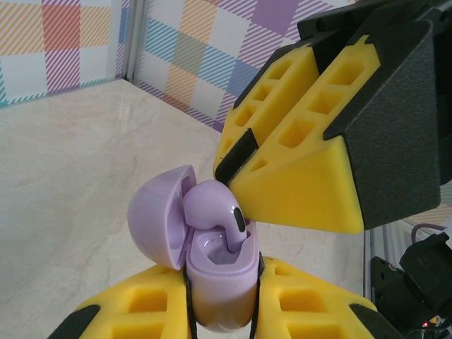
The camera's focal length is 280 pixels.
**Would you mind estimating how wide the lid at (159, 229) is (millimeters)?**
17 mm

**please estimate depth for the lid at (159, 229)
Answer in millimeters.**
67 mm

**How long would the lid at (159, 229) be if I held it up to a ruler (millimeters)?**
26 mm

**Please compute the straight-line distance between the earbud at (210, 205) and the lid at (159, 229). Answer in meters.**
0.018 m

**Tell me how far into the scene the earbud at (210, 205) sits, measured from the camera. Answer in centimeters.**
8.0 cm

